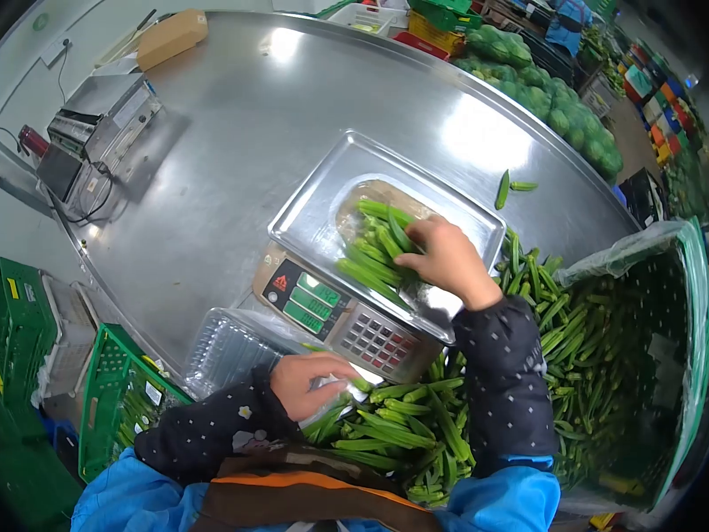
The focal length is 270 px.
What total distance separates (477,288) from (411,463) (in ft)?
1.169

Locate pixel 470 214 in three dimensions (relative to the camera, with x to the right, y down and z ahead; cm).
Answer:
(20.1, -8.8, 43.6)

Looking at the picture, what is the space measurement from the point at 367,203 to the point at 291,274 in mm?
168

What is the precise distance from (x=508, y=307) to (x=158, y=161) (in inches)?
32.03

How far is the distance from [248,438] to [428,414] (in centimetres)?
29.4

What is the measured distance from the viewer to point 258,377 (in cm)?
26.3

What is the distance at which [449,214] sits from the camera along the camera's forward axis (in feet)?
1.432

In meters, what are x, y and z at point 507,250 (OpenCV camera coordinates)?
(0.347, -0.034, 0.547)

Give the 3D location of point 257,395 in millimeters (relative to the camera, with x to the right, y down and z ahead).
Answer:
(-96, 131, 239)

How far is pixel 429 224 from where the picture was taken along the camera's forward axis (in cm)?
31.3

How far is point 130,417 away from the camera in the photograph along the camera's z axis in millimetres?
464

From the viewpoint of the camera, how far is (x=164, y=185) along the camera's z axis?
1.770 feet

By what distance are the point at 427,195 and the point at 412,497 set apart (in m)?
0.588

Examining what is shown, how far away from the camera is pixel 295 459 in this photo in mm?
312

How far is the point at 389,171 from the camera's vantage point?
443 mm

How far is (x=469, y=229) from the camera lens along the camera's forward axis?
440mm

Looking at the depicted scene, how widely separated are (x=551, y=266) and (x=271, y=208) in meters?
0.664

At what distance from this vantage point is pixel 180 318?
473 millimetres
